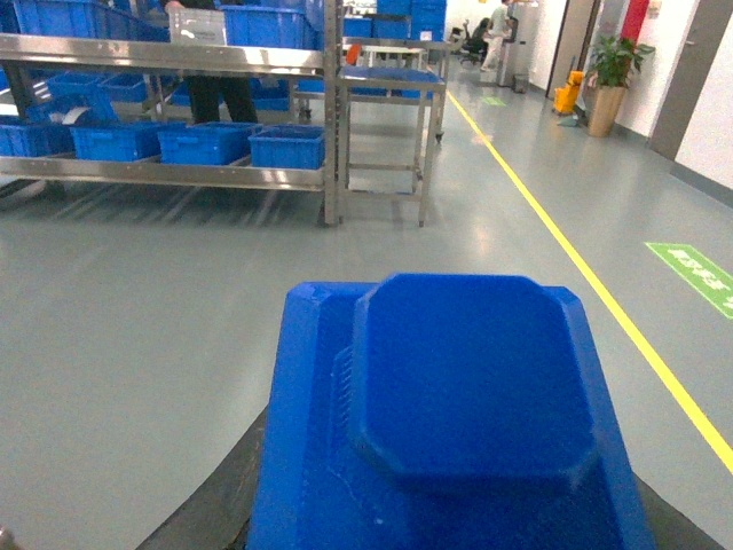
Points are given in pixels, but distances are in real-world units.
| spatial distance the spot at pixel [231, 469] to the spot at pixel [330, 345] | 0.02 m |
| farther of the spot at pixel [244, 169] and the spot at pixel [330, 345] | The spot at pixel [244, 169] |
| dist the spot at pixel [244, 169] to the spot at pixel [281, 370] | 2.42 m |
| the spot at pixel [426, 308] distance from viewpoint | 0.06 m |
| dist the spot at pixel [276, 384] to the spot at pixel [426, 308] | 0.02 m |
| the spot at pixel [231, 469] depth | 0.06 m |
